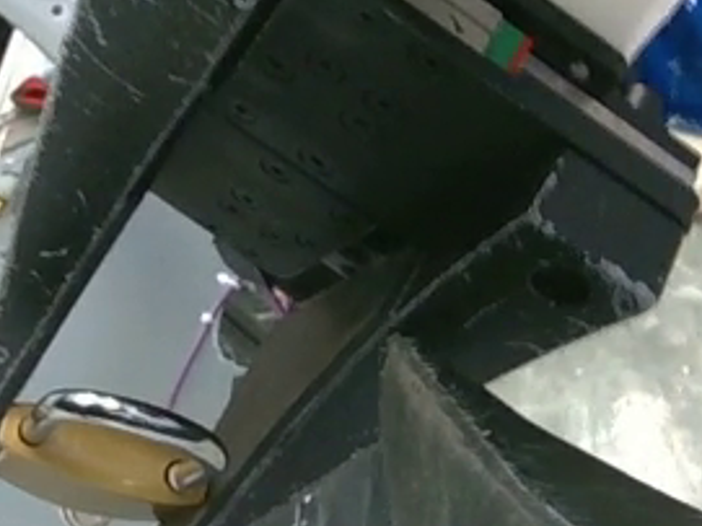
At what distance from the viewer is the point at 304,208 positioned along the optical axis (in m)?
0.177

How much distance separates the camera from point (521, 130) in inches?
5.34

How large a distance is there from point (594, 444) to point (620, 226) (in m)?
0.439

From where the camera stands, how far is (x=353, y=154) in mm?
157

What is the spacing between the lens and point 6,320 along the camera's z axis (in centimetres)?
15.7

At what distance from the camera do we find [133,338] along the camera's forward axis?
30.67 inches

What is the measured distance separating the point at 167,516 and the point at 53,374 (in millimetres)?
662

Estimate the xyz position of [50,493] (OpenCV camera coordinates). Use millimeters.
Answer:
(-53, 41, 177)

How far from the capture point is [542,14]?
0.135 meters

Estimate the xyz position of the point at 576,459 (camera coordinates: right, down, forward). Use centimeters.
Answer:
(2.1, 1.9, 10.1)

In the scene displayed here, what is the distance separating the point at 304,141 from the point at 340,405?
0.136ft

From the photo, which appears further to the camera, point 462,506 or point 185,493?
point 185,493

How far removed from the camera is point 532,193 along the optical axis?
5.27 inches

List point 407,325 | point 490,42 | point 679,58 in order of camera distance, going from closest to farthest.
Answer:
point 490,42, point 407,325, point 679,58

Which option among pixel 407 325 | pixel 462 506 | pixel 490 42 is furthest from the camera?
pixel 407 325

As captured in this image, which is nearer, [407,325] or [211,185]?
[407,325]

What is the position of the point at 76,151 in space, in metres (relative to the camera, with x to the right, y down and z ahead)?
(-0.040, -0.016, 0.145)

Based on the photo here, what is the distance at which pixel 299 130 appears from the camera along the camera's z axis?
0.159 metres

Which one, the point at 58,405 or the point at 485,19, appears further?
the point at 58,405

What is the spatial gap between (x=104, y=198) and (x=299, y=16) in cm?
4.0

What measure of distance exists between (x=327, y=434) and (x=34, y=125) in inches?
38.26

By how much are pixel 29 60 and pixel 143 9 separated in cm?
108.6

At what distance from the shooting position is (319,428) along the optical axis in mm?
163
